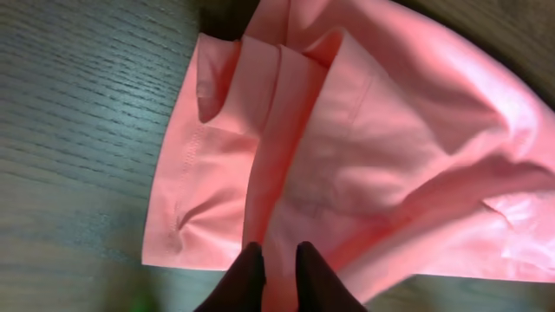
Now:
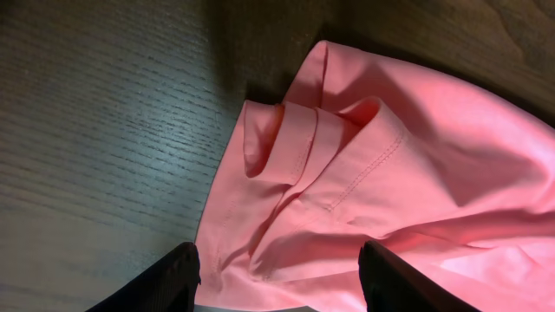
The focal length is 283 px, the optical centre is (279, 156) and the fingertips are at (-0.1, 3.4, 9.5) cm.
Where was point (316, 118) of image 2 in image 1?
[280, 54]
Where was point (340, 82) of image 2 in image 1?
[307, 14]
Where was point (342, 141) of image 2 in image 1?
[309, 88]
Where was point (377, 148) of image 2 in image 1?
[351, 87]
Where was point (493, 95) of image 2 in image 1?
[465, 40]
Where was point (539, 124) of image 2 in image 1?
[507, 73]
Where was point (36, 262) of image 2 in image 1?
out of view
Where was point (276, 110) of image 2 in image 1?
[235, 47]
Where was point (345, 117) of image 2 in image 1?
[311, 56]
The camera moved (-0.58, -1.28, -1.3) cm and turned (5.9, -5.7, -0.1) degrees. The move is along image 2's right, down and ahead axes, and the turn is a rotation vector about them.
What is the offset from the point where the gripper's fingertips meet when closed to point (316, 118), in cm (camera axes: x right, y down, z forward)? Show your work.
Same point in image 1: (280, 54)
Lens distortion: small
Without the rotation = (280, 54) rotated by (-5.9, 5.7, 0.1) degrees = (308, 85)
Parallax in y = 85 − 118 = -33 px
Pixels from centre = 85 − 156 = -71 px
Depth = (focal length × move down − pixels from centre × move ahead) ÷ parallax = (283 × (-1.28) − (-71) × (-1.3)) ÷ (-33) = (-362.24 − 92.3) ÷ (-33) = -454.54 ÷ (-33) = 13.8 cm
Right of the camera = (x − centre x) × depth ÷ focal length = (316 − 279) × 13.8 ÷ 283 = 1.8 cm
Down from the camera = (y − centre y) × depth ÷ focal length = (118 − 156) × 13.8 ÷ 283 = -1.9 cm
Offset = (right, down, depth) − fingertips = (1.8, -1.9, 13.8) − (-0.1, 3.4, 9.5) = (1.9, -5.3, 4.3) cm
Between the fingers? no
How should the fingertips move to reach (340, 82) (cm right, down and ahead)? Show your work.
Same point in image 1: (307, 14)
Lens distortion: small
Without the rotation = (307, 14) rotated by (-5.9, 5.7, 0.1) degrees = (334, 47)
Parallax in y = 47 − 82 = -35 px
Pixels from centre = 47 − 156 = -109 px
Depth = (focal length × move down − pixels from centre × move ahead) ÷ parallax = (283 × (-1.28) − (-109) × (-1.3)) ÷ (-35) = (-362.24 − 141.7) ÷ (-35) = -503.94 ÷ (-35) = 14.4 cm
Right of the camera = (x − centre x) × depth ÷ focal length = (340 − 279) × 14.4 ÷ 283 = 3.1 cm
Down from the camera = (y − centre y) × depth ÷ focal length = (82 − 156) × 14.4 ÷ 283 = -3.8 cm
Offset = (right, down, depth) − fingertips = (3.1, -3.8, 14.4) − (-0.1, 3.4, 9.5) = (3.2, -7.2, 4.9) cm
Between the fingers? no
